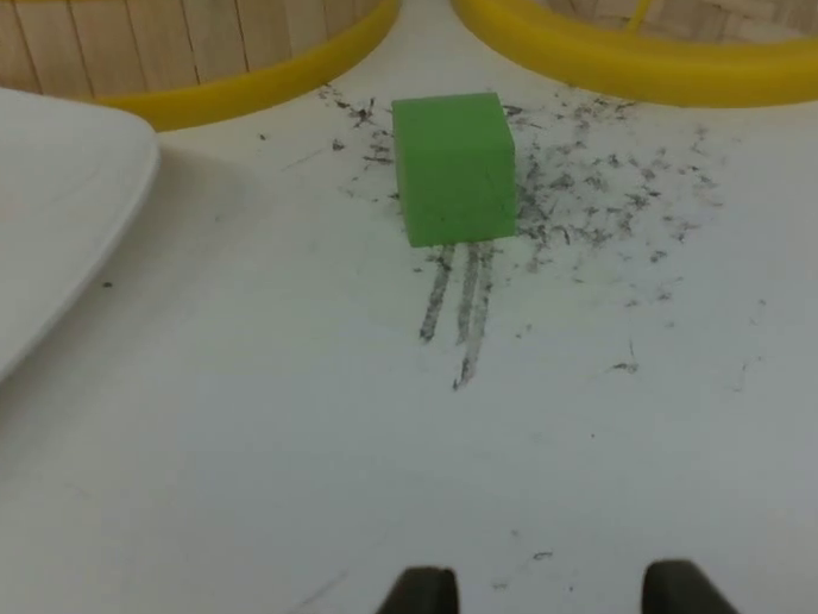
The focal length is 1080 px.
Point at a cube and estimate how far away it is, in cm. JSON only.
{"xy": [458, 189], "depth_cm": 33.3}
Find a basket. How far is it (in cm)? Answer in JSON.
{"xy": [182, 29], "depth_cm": 37.2}
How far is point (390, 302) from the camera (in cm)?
32.5
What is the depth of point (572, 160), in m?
0.383
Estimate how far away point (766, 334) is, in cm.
31.6
